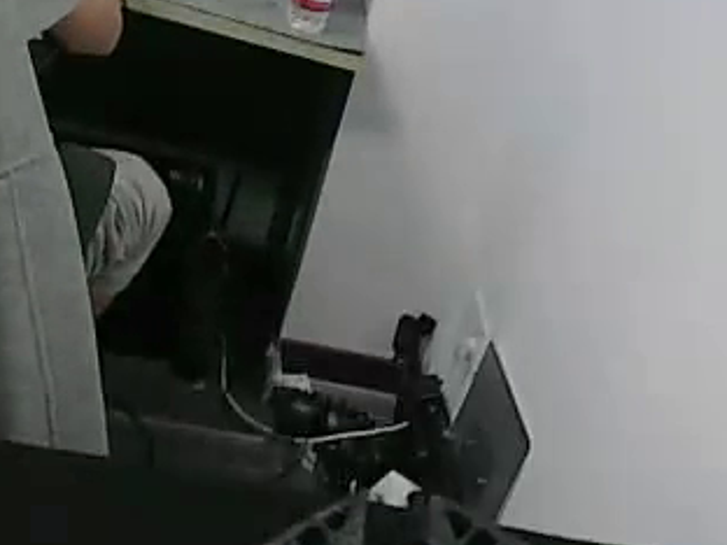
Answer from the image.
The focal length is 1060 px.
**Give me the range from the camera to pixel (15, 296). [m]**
It's 0.732 metres away.

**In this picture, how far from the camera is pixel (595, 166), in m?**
I'd estimate 1.258 metres.

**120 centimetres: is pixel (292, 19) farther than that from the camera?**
Yes.

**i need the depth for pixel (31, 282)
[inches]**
About 29.0 inches from the camera.

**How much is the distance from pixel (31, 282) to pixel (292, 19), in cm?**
Roughly 100.1 centimetres in a straight line.

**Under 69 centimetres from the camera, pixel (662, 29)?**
No.

